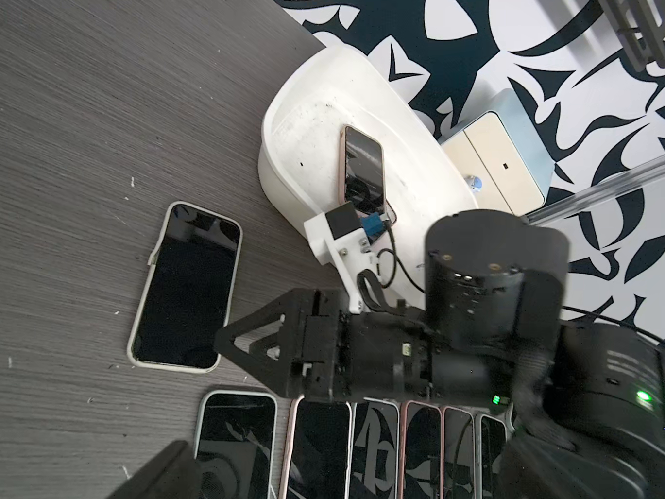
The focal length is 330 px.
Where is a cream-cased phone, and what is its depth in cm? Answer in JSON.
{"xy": [187, 288], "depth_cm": 31.7}
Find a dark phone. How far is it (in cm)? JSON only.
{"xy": [363, 169], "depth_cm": 48.7}
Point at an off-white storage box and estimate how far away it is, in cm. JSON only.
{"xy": [298, 132], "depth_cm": 46.3}
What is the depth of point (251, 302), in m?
0.354
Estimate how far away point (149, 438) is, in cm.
27.0
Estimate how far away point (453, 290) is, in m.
0.160
